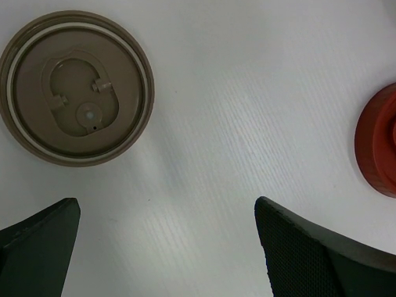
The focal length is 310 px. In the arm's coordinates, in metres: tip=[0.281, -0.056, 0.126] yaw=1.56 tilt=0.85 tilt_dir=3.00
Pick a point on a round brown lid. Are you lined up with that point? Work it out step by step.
Round brown lid: at (74, 87)
Going straight down, the gripper lands at: (146, 185)
Gap right in the picture ≈ -0.057 m
Gap up in the picture ≈ 0.079 m
Picture right, in the arm's axes = (cos(yaw), sin(yaw)) = (cos(1.56), sin(1.56)) = (0.011, 1.000)
Picture up, in the arm's axes = (-sin(yaw), cos(yaw)) = (-1.000, 0.011)
Move = gap right * picture right + gap up * picture up = -0.057 * (0.011, 1.000) + 0.079 * (-1.000, 0.011) = (-0.080, -0.056) m
Goal = tip + move = (0.281, -0.056) + (-0.080, -0.056) = (0.201, -0.112) m
Distance to move = sqrt((-0.080)^2 + (-0.056)^2) = 0.098 m
Lined up (within 0.02 m)? 0.098 >= 0.02, so no
